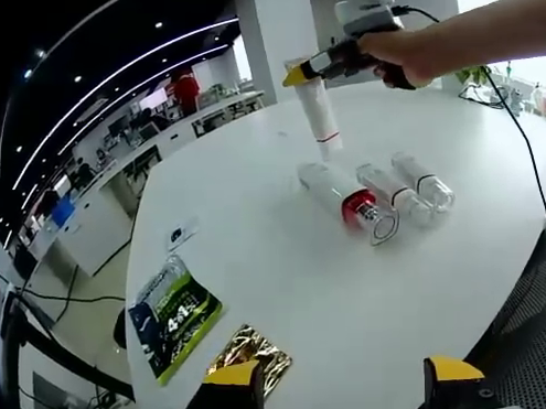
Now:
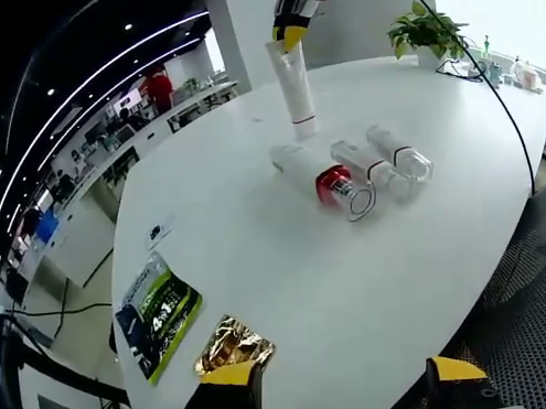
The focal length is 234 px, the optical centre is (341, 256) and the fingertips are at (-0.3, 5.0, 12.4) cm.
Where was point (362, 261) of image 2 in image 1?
[382, 284]
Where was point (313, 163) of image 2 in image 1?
[340, 185]
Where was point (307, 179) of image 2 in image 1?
[333, 199]
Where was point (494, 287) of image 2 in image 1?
[504, 316]
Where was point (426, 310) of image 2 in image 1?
[439, 334]
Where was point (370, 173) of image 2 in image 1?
[394, 200]
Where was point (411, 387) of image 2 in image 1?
out of view
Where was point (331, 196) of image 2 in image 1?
[355, 219]
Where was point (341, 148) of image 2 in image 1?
[366, 171]
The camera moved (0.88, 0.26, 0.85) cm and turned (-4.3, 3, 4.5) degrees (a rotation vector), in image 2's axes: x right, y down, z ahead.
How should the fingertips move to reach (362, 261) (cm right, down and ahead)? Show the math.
Match in image 1: (382, 284)
Lens distortion: small
Corrected for the turn = (382, 284) rotated by (4.3, -3, -4.5) degrees = (371, 263)
Disparity in x = 371 - 362 = 9 px, too small to triangulate
Depth ≈ 20.2 cm
Right of the camera = (x - centre x) × depth / focal length = (362 - 341) × 20.2 / 234 = 1.8 cm
Down from the camera = (y - centre y) × depth / focal length = (261 - 256) × 20.2 / 234 = 0.4 cm
From the fingertips = (right, down, depth) - fingertips = (1.8, 0.4, 20.2) - (-0.3, 5.0, 12.4) = (2.1, -4.6, 7.8) cm
Between the fingers? no
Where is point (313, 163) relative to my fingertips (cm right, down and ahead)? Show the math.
Match in image 1: (340, 185)
Lens distortion: small
Corrected for the turn = (340, 185) rotated by (4.3, -3, -4.5) degrees = (321, 166)
Disparity in x = 321 - 313 = 8 px, too small to triangulate
Depth ≈ 23.8 cm
Right of the camera ≈ -3.0 cm
Down from the camera ≈ -10.1 cm
From the fingertips = (right, down, depth) - fingertips = (-3.0, -10.1, 23.8) - (-0.3, 5.0, 12.4) = (-2.7, -15.1, 11.4) cm
Between the fingers? no
